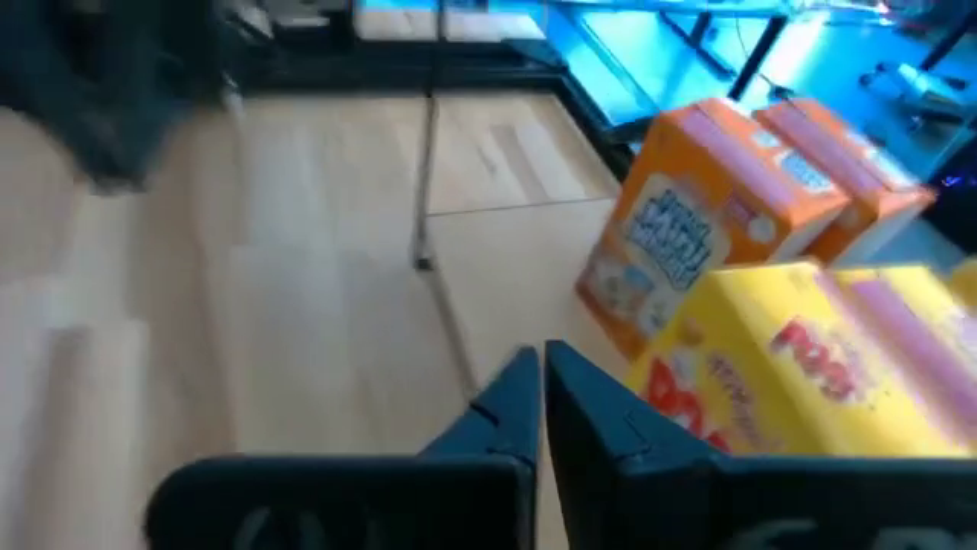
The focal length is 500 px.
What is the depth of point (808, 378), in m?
0.122
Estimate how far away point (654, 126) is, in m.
0.209
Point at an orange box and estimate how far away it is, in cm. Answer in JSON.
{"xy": [727, 203], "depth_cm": 19.0}
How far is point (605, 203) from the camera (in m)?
0.352
